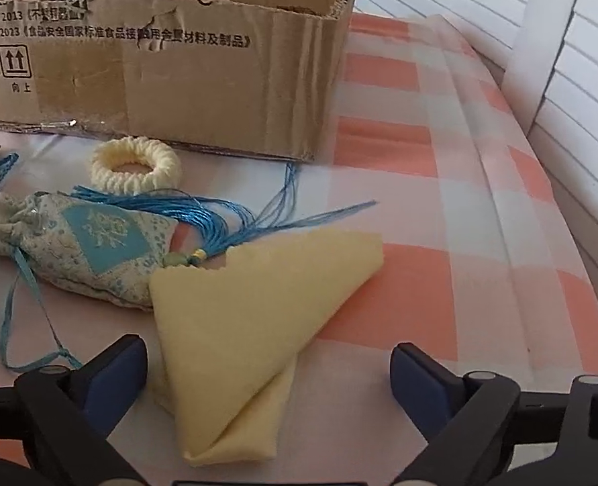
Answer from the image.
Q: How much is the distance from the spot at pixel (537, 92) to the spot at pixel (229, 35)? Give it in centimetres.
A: 27.8
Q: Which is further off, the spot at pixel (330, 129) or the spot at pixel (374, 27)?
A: spot at pixel (374, 27)
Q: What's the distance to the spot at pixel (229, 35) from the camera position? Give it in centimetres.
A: 20.5
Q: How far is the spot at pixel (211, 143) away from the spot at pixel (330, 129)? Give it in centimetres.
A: 7.4
